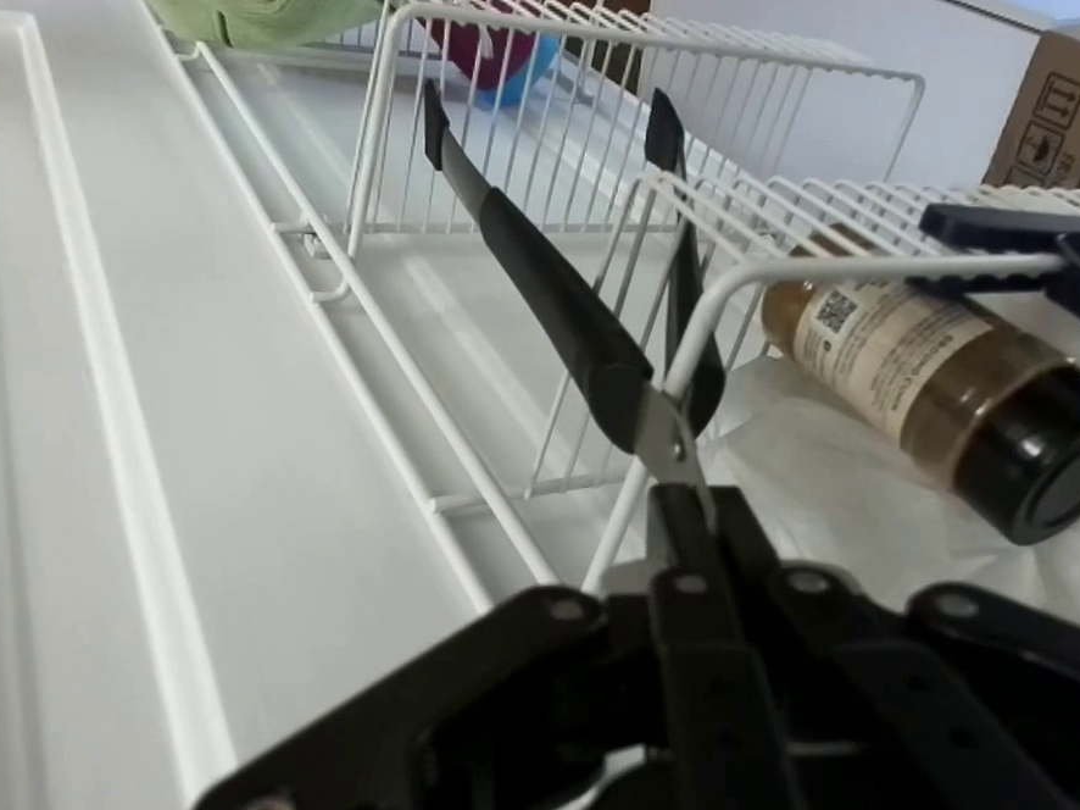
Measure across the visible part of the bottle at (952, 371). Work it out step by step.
Actual span ≈ 4.1 cm
Endpoints: (896, 441), (997, 317)
Span in pixels = sqrt((997 - 896)^2 + (441 - 317)^2) = 160 px
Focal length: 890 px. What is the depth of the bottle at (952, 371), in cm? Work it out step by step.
Distance from the camera = focal length * actual span / span in pixels = 890 * 4.1 / 160 = 22.8 cm
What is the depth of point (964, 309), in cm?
24.1
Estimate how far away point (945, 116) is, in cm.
109.8
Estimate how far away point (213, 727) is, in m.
0.210
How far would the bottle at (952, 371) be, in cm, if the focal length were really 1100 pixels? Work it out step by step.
Distance from the camera = focal length * actual span / span in pixels = 1100 * 4.1 / 160 = 28.2 cm
